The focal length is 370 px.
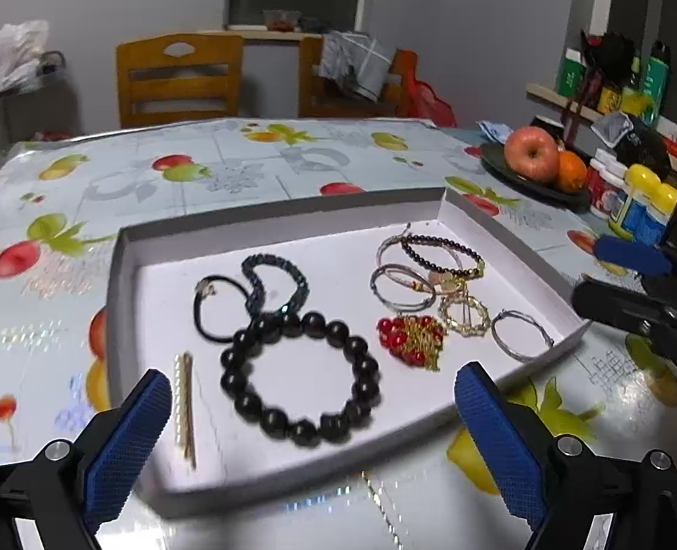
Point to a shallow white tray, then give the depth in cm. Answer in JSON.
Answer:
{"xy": [122, 294], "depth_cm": 20.4}

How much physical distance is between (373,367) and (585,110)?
1056 millimetres

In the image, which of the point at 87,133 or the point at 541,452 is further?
the point at 87,133

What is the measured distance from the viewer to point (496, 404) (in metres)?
0.091

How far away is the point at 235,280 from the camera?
254 millimetres

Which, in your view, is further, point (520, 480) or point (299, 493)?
point (299, 493)

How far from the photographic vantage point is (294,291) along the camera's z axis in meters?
0.254

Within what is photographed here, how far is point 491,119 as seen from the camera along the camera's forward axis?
1.178m

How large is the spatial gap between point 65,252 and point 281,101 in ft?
3.941

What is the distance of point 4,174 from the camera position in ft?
1.155

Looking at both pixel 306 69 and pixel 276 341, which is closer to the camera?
pixel 276 341

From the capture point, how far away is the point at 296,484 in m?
0.140

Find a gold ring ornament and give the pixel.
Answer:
(465,315)

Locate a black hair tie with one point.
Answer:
[210, 309]

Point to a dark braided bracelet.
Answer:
(276,282)

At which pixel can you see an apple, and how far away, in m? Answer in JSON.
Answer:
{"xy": [531, 152], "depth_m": 0.458}

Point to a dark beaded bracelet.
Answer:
(441, 255)

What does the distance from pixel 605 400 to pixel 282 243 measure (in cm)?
28.0

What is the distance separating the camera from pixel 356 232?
0.325m

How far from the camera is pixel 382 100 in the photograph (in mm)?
1208

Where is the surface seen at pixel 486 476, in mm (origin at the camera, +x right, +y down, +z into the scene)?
(78, 104, 161)

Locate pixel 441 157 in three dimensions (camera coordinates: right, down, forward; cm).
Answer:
(16.5, -18.6, 55.4)

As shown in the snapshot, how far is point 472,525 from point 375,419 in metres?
0.077
